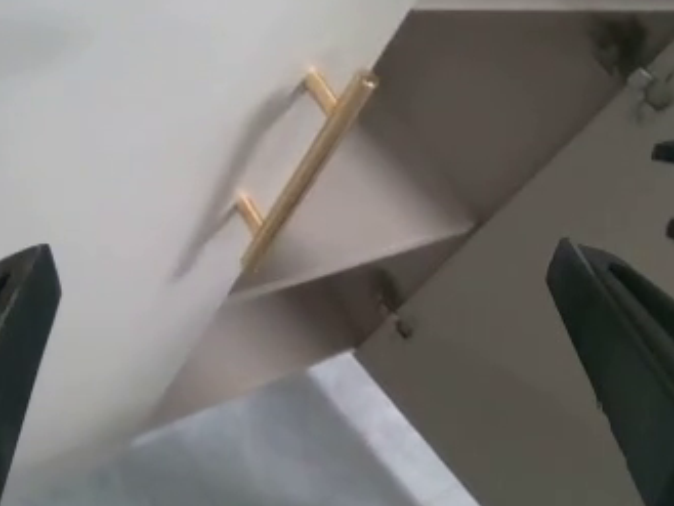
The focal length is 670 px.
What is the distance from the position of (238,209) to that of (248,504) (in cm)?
58.9

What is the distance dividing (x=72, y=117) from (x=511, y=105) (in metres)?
0.559

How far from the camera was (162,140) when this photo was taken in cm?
31.3

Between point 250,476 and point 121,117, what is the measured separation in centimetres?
71.8

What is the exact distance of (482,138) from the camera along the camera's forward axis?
77.3 cm

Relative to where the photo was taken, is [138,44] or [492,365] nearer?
[138,44]

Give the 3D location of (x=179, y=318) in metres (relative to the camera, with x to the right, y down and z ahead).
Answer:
(-0.126, 0.052, 0.523)

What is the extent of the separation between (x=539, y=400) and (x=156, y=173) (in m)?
0.599

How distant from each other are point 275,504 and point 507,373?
357mm

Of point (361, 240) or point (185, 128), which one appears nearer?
point (185, 128)

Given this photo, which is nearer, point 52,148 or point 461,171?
point 52,148

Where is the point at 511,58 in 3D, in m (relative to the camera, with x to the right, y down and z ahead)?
(0.174, -0.197, 0.719)

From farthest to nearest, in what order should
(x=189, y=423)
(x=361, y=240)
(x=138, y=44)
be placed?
(x=189, y=423), (x=361, y=240), (x=138, y=44)

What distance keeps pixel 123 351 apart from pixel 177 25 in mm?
323

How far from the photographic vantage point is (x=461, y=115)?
78.4 centimetres

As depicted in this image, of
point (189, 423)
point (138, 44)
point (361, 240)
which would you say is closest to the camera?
point (138, 44)

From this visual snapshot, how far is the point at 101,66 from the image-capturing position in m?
0.252

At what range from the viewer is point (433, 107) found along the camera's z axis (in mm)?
809

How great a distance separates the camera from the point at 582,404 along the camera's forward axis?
75.9 cm

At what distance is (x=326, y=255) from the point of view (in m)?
0.618

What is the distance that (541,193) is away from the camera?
73.0cm

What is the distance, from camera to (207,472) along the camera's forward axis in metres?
0.872

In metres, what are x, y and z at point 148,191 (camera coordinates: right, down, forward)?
(-0.099, -0.032, 0.343)
